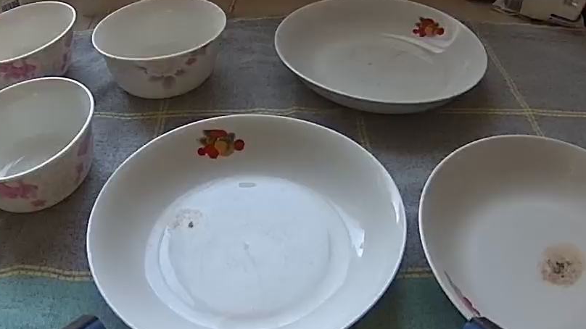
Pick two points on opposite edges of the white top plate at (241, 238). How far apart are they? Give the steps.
Actual size ≈ 17.9 cm
Edge pixels: (87, 238), (405, 238)
Size in pixels = 405 - 87 = 318 px
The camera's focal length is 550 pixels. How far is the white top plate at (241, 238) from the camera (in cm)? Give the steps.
Depth = focal length * actual size / size in pixels = 550 * 17.9 / 318 = 31.0 cm
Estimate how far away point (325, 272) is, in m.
0.31
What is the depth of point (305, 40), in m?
0.47
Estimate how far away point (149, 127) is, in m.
0.41
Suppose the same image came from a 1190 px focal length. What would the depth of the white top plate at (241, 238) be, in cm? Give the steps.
Depth = focal length * actual size / size in pixels = 1190 * 17.9 / 318 = 67.0 cm
